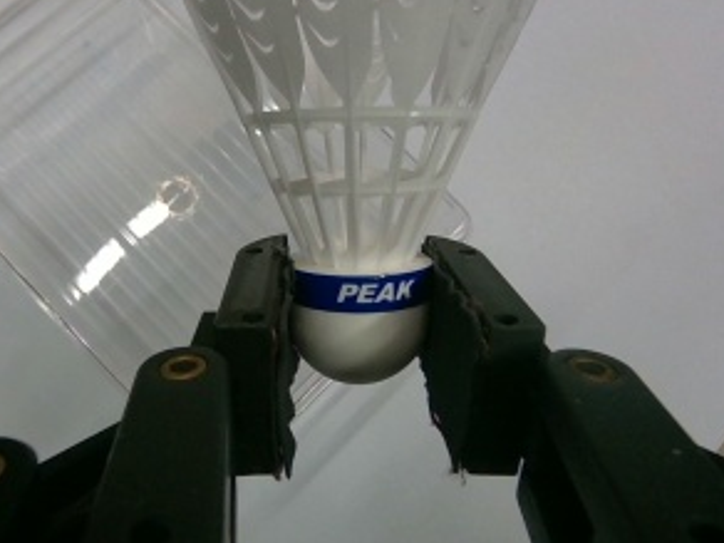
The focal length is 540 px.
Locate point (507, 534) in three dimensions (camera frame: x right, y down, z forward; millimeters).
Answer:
(77, 142, 300)

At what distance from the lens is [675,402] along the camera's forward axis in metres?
0.327

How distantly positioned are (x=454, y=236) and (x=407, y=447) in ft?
0.401

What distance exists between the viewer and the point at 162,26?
0.316 meters

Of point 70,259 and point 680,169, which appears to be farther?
point 680,169

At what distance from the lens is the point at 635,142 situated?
35.0cm

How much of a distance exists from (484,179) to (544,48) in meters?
0.099

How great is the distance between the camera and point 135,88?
308 millimetres

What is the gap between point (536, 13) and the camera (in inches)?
13.97

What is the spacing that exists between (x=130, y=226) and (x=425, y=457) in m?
0.209

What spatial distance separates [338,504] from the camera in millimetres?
287

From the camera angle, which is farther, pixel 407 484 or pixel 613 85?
pixel 613 85

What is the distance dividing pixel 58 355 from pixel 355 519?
0.601ft

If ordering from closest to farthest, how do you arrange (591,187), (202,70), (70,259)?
(70,259), (202,70), (591,187)

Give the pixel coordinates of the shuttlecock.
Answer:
(363, 154)

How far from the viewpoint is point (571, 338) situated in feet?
1.059

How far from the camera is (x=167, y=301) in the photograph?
0.953 feet

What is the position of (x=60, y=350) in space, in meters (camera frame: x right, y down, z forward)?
(-0.164, 0.044, 0.278)
